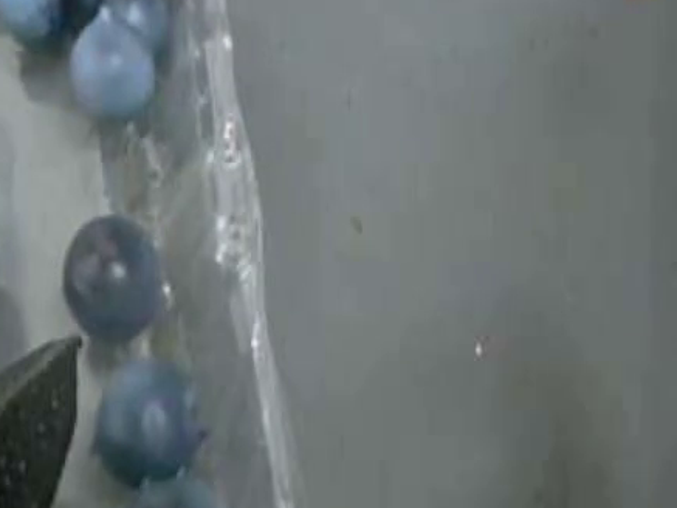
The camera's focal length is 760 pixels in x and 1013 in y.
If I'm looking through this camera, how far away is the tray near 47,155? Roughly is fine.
approximately 7 inches
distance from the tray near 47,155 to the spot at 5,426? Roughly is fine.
approximately 4 inches
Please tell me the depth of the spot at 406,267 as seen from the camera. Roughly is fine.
approximately 7 inches
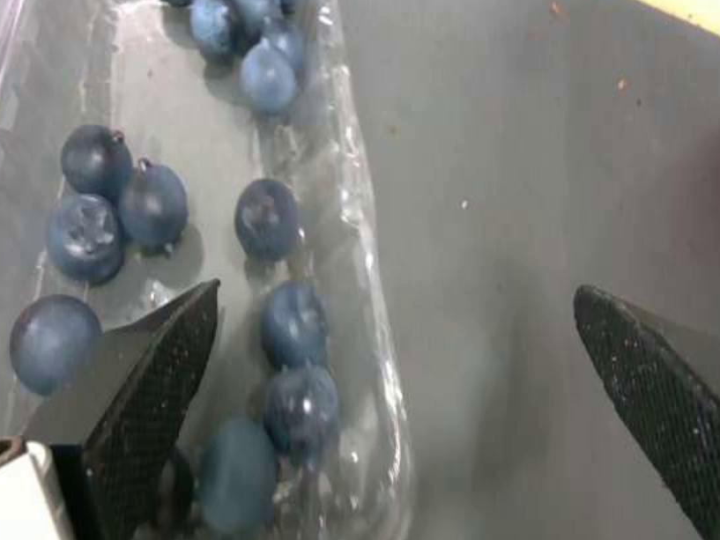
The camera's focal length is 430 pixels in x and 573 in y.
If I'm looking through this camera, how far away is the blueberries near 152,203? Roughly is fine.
approximately 5 inches
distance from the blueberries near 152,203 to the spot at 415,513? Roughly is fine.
approximately 4 inches
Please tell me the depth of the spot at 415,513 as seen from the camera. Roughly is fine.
approximately 5 inches
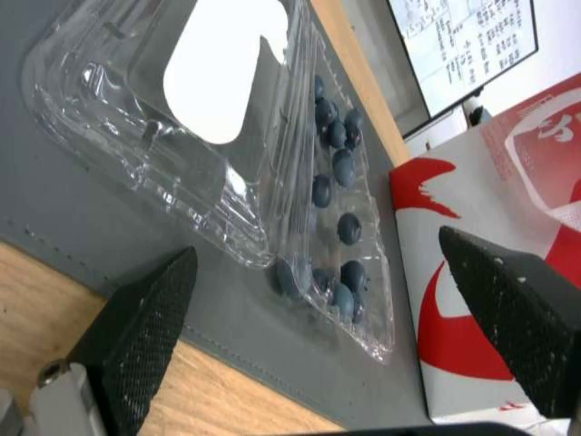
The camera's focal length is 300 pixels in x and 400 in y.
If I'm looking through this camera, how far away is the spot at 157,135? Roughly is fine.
approximately 5 inches
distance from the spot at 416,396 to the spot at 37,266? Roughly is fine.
approximately 13 inches
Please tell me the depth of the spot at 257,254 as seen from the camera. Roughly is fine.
approximately 6 inches
